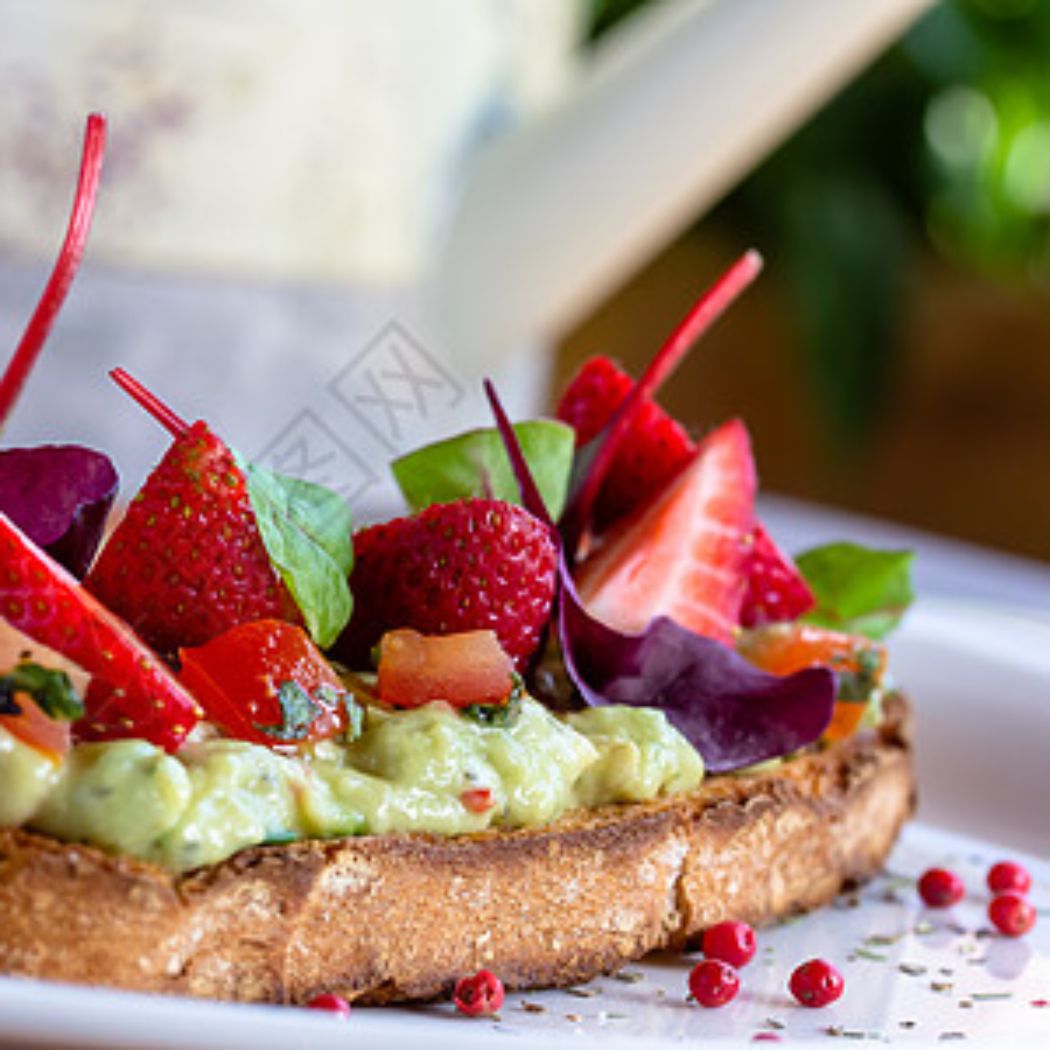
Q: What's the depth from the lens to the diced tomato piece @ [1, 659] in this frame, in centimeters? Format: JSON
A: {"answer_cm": 32.8}
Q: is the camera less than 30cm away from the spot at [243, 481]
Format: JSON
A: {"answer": false}
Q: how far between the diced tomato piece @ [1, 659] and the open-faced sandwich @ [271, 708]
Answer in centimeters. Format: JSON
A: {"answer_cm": 3.0}
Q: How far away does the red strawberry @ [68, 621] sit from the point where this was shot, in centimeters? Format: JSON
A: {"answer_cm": 34.1}
